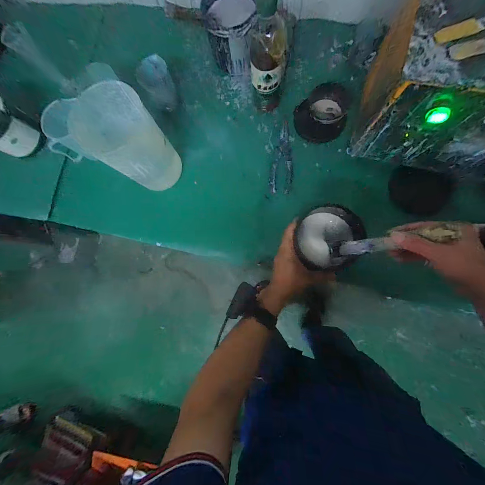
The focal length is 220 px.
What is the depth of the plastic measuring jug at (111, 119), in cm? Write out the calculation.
Edges: (78, 83), (177, 182)
Physical size across the view ≈ 29.4 cm
Size in the image = √((177 - 78)² + (182 - 83)²) = 140 px
Depth = focal length × physical size / size in the image = 220 × 29.4 / 140 = 46.2 cm
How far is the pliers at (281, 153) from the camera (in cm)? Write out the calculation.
Edges: (285, 121), (285, 193)
Physical size across the view ≈ 17.4 cm
Size in the image = 193 - 121 = 72 px
Depth = focal length × physical size / size in the image = 220 × 17.4 / 72 = 53.2 cm
